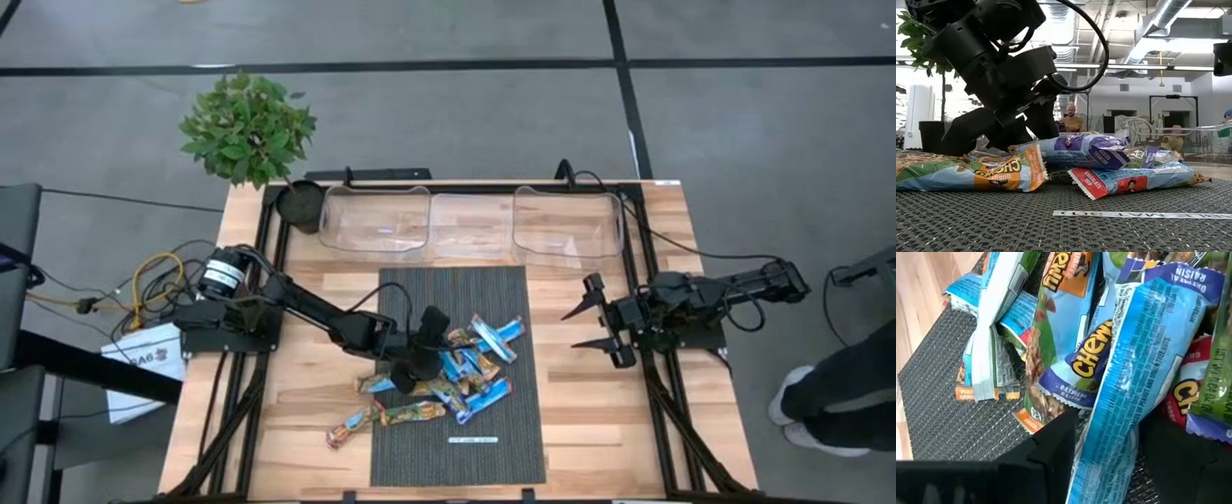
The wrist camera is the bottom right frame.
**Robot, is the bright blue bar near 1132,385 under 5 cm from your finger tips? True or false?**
True

